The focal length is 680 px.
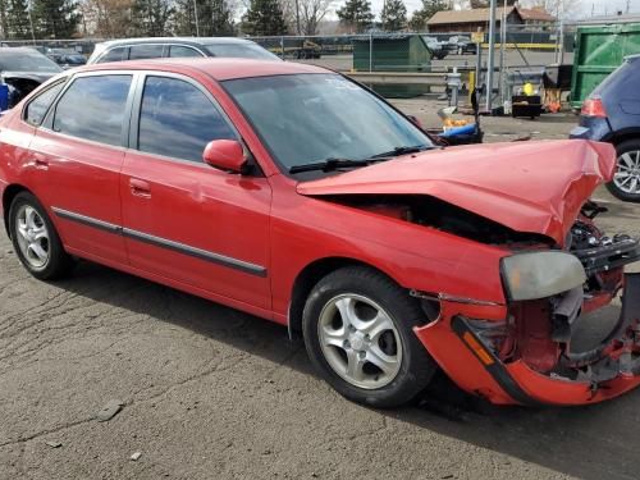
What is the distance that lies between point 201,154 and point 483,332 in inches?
77.1

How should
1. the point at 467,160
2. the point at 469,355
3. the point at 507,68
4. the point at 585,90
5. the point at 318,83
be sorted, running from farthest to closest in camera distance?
the point at 507,68, the point at 585,90, the point at 318,83, the point at 467,160, the point at 469,355

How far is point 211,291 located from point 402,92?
52.6 feet

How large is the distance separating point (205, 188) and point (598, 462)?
2398 mm

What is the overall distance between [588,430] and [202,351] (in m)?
2.15

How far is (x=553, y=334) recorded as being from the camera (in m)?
3.12

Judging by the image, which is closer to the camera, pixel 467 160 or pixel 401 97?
pixel 467 160

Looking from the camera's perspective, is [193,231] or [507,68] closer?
[193,231]

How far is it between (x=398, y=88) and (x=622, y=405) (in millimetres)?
16574

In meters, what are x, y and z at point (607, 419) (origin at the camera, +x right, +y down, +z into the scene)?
(1.38, 0.86, 3.26)

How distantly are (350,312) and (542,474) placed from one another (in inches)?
43.9

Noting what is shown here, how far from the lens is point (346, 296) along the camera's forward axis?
130 inches

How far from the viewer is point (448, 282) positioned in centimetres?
293

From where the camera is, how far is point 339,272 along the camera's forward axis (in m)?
3.32

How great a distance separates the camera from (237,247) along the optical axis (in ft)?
12.2

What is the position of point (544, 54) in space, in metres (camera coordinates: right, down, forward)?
(7.94, -6.55, 24.33)

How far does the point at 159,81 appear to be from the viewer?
4293 millimetres

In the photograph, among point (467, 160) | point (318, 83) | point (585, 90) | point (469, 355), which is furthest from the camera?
point (585, 90)

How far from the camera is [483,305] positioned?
2.86 m

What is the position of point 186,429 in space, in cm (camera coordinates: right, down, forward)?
(-64, 91, 325)

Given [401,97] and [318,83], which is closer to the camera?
[318,83]

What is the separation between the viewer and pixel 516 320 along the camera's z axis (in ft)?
10.1

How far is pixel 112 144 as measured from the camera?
4.44m
